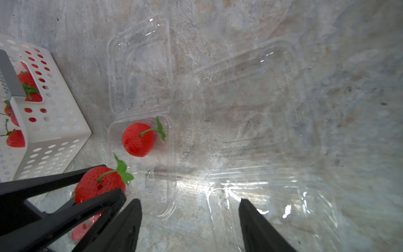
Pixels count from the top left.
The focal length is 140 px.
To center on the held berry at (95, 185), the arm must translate left.
